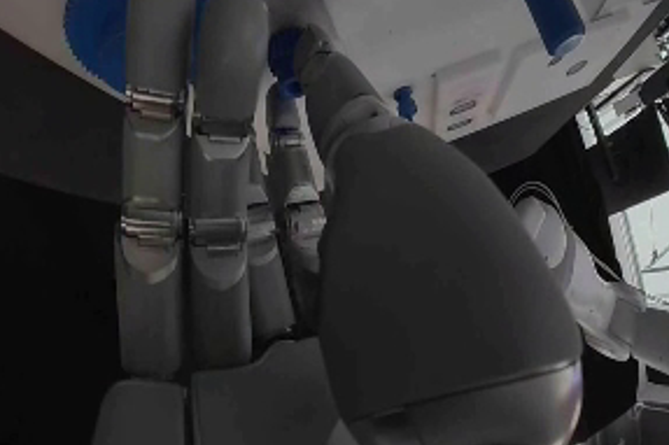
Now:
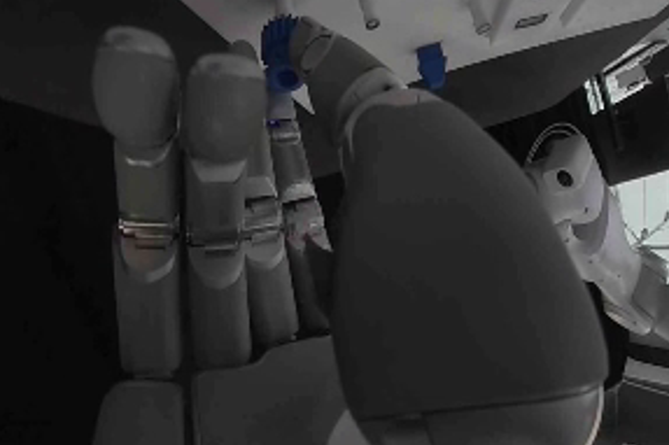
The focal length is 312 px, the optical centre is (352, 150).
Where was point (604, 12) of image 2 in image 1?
[531, 100]
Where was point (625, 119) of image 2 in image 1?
[619, 150]
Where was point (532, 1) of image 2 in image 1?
[453, 116]
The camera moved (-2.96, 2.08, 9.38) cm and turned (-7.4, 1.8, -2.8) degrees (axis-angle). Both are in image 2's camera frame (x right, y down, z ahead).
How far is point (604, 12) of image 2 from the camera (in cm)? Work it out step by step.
Match in image 1: (531, 100)
Lens distortion: too large to triangulate
Estimated depth ≈ 20.3 cm
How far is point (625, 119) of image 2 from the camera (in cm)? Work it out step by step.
Match in image 1: (619, 150)
Lens distortion: too large to triangulate
Estimated depth ≈ 120.7 cm
